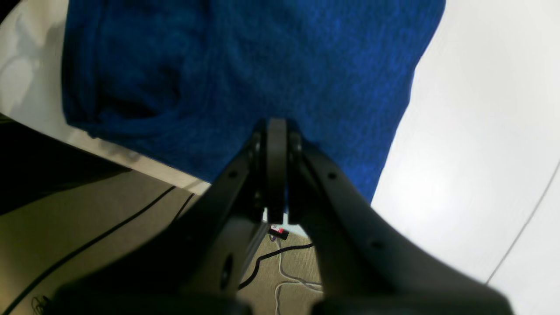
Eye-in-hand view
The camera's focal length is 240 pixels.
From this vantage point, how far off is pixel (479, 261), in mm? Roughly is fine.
171 mm

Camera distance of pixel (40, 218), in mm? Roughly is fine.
1392 mm

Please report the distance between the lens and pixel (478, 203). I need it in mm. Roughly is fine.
161 mm

